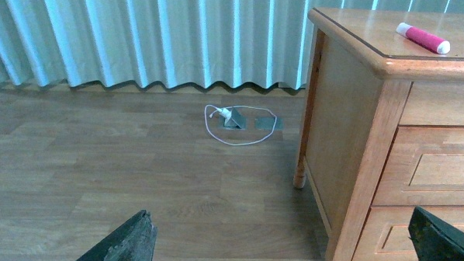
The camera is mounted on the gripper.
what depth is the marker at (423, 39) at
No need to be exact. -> 41 centimeters
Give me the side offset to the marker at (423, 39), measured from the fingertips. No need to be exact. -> 22 centimeters right
